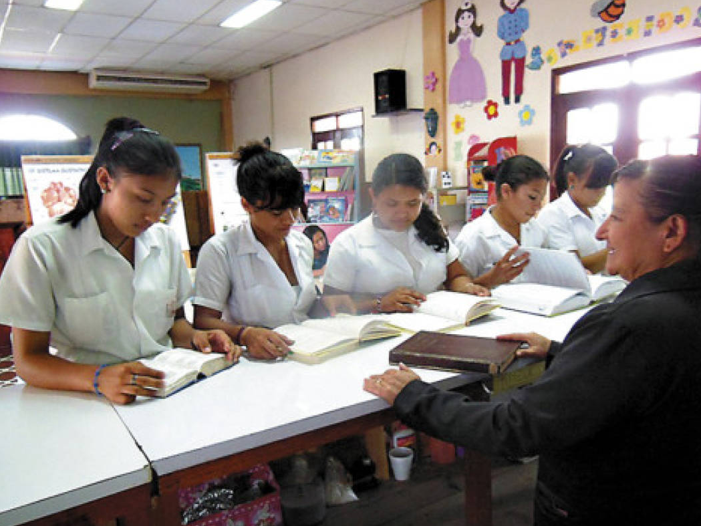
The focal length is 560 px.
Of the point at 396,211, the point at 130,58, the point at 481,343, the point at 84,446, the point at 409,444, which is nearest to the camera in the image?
the point at 84,446

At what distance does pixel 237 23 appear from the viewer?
6.35 m

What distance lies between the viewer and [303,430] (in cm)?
117

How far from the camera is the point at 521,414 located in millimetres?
1016

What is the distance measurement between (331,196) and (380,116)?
108cm

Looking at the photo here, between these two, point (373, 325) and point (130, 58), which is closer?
point (373, 325)

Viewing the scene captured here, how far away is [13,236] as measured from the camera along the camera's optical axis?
5346mm

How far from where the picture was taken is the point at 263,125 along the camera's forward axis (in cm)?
905

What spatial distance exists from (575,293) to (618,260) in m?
0.92

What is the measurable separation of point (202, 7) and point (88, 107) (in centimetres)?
433

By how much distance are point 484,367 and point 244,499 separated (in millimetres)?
1241

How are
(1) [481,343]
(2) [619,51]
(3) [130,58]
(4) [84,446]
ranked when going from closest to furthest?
(4) [84,446] < (1) [481,343] < (2) [619,51] < (3) [130,58]

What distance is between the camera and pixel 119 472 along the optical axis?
974mm

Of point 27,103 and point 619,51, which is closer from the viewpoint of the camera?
point 619,51

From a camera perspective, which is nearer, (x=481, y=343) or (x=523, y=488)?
(x=481, y=343)

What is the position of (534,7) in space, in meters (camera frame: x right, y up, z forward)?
(1.50, 2.08, 4.57)

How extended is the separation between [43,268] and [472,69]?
4602mm

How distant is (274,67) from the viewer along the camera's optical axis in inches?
335

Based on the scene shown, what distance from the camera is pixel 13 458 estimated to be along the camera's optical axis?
1.05 metres

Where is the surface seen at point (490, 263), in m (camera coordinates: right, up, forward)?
(0.63, 0.00, 2.52)

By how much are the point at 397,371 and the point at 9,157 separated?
981 centimetres

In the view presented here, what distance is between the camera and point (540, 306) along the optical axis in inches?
76.3

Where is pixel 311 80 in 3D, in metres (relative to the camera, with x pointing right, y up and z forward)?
(-0.52, 2.47, 7.67)
